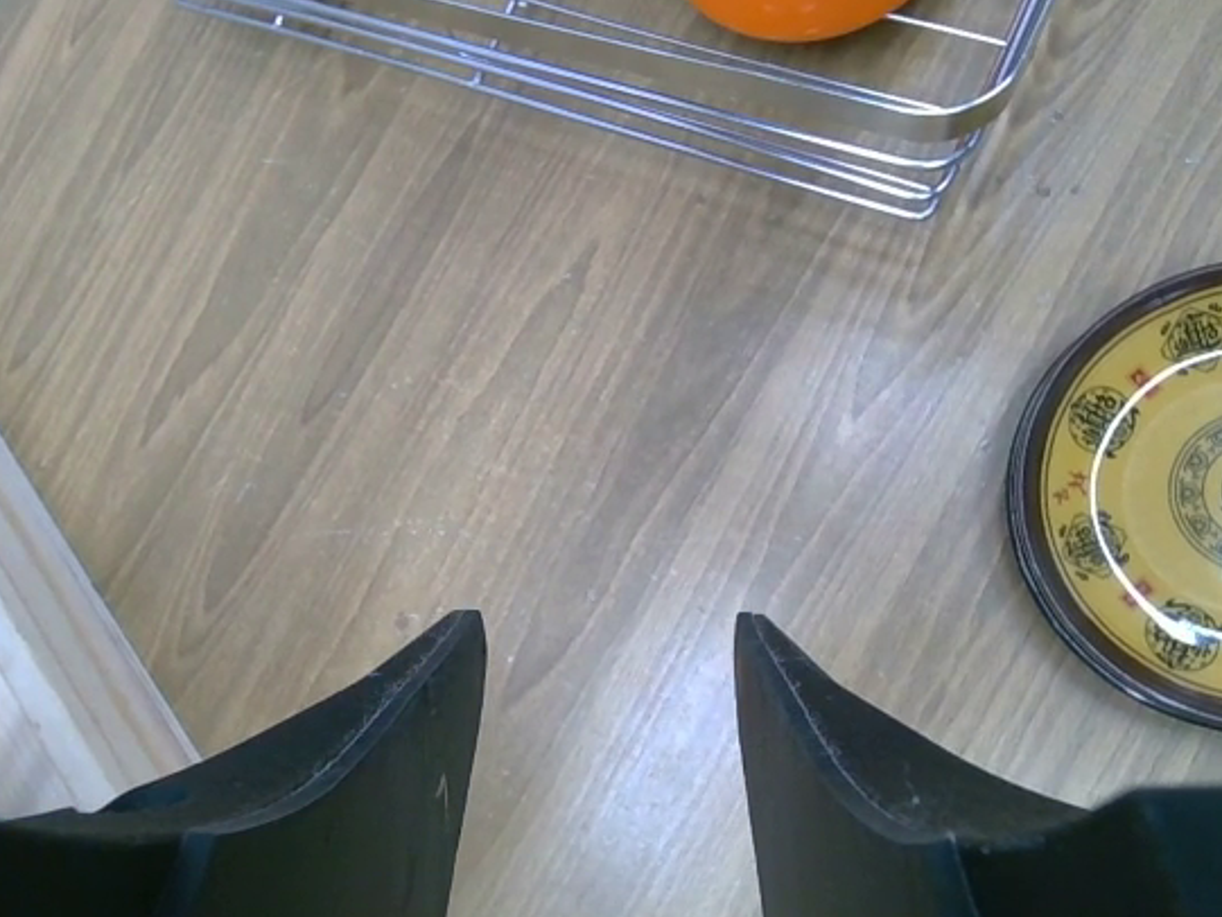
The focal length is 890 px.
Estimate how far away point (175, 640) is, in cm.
39.7
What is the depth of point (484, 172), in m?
0.388
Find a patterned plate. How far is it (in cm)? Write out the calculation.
Position in the image: (1184, 488)
Endpoints: (1184, 276), (1184, 717)
Apparent span = 717 - 276 = 441 px
Physical span: about 14.4 cm
Distance from the camera = focal length * physical span / apparent span = 890 * 14.4 / 441 = 29.1 cm
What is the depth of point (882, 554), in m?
0.326
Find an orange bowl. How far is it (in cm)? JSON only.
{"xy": [766, 3], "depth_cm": 32.0}
